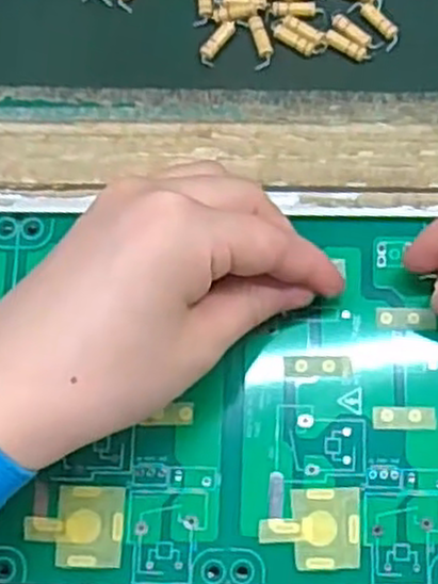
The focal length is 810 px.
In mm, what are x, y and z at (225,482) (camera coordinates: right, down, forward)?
(2, 69, 293)

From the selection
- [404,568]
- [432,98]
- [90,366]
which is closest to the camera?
[90,366]

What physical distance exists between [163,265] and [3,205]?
4.37 inches

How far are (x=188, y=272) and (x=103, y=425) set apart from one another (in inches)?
2.04

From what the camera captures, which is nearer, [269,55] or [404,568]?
[404,568]

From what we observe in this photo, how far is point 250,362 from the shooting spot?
30.2 centimetres

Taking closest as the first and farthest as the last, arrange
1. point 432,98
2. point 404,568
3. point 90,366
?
point 90,366
point 404,568
point 432,98

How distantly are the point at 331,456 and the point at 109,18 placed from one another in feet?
0.631

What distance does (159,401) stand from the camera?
252 millimetres

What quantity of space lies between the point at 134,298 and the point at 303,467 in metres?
0.099

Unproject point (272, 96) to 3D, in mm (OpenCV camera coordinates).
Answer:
(21, -75, 316)

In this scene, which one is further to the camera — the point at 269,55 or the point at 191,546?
the point at 269,55

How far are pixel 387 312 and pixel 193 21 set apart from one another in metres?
0.136

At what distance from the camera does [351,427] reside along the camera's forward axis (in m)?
0.293

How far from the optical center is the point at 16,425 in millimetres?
230

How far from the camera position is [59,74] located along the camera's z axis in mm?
328

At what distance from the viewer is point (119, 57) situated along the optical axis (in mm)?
328

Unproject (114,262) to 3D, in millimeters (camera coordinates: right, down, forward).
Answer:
(-29, -8, 238)

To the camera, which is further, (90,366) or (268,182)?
(268,182)

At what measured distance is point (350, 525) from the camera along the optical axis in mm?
285

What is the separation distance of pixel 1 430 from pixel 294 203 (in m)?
0.141

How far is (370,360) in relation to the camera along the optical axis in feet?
0.980

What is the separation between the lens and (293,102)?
31.4cm
